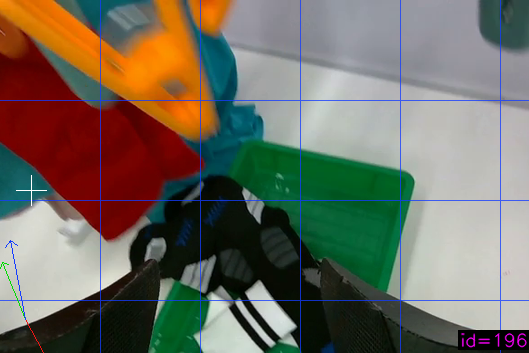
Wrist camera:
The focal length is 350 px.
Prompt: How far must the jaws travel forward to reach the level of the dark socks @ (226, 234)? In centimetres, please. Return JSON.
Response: {"result_cm": 20.7}

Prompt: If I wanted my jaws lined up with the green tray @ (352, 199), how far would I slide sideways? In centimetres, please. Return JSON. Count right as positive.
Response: {"right_cm": 16.8}

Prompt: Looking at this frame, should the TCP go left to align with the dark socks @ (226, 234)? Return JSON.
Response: {"result": true}

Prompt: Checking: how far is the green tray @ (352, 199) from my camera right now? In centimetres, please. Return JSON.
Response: {"result_cm": 52.3}

